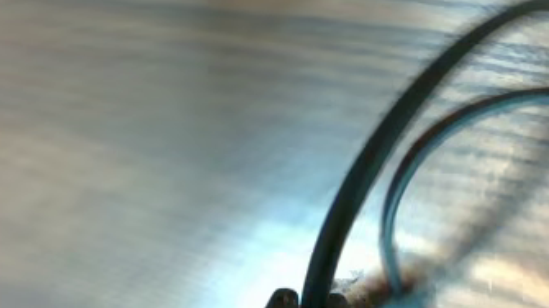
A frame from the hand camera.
The surface at [249, 48] closer than 8.1 centimeters to the lens? Answer yes or no.
no
So is the surface at [256, 138] further from the camera than 30 centimeters, would you say? Answer yes or no.
no
The surface at [272, 18] is less than 6.8 centimeters from camera, true? Answer yes or no.
no
From this vantage point, how far off is the surface at [333, 105]? [centimetres] Just the number.
16.1
Is the surface at [23, 135] less than 7 centimeters out from the lens? Answer yes or no.
no
